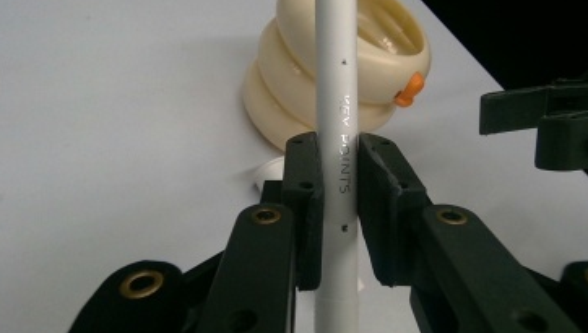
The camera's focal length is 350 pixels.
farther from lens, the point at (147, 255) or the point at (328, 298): point at (147, 255)
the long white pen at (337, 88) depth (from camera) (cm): 9.1
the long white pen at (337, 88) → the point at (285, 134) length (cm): 13.8
